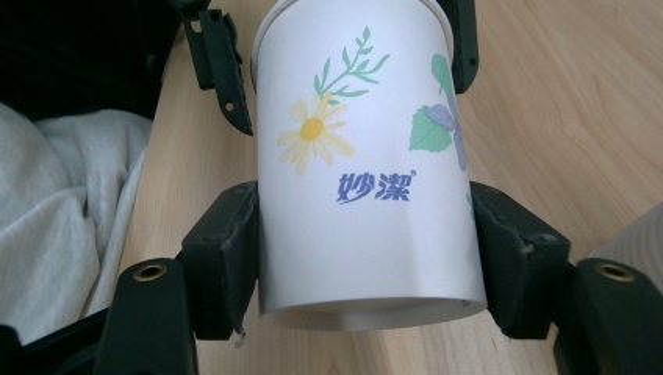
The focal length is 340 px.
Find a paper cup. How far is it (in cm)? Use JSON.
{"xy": [371, 264], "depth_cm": 6.8}
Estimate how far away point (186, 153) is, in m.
0.262
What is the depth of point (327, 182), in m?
0.074
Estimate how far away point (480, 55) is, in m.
0.288
